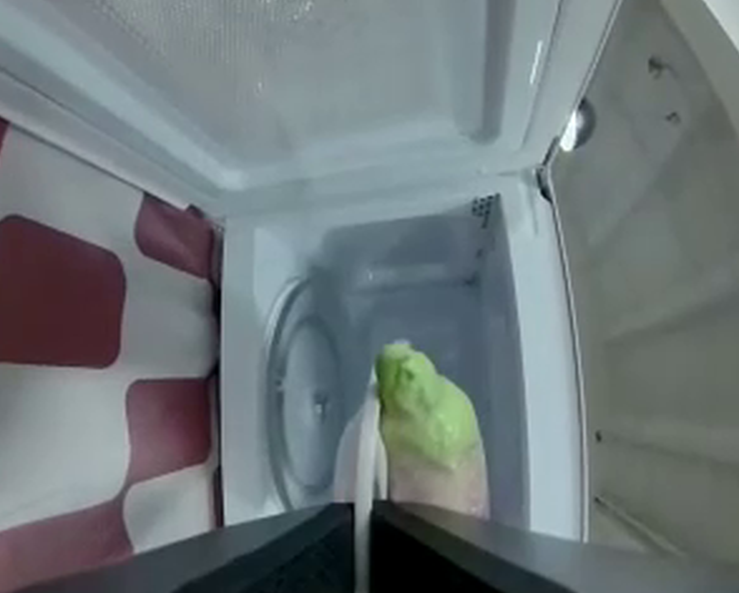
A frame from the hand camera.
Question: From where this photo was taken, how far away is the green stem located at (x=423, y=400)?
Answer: ~11.7 cm

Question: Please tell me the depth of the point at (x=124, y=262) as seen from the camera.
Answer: ~20.1 cm

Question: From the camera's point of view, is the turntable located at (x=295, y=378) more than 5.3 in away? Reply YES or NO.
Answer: YES

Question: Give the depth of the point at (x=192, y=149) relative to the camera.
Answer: ~18.4 cm

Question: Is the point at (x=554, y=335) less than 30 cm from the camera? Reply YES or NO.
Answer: YES

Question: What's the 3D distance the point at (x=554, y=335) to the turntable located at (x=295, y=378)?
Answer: ~20.4 cm

